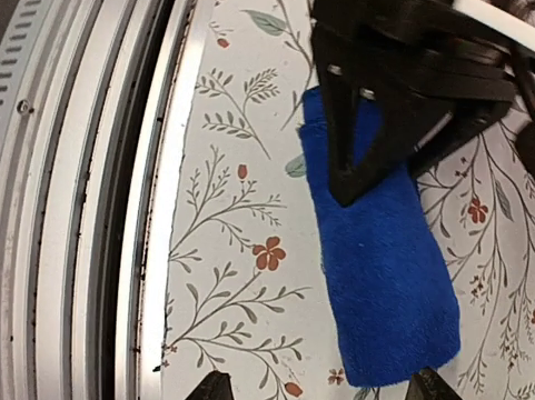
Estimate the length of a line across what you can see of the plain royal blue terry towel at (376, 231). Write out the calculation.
Actual span: about 4.9 cm
Opposite edges: (321, 243), (425, 222)
Apparent span = sqrt((425 - 321)^2 + (243 - 222)^2) = 106 px
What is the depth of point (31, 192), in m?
0.196
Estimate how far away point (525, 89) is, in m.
0.107
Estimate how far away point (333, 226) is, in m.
0.174
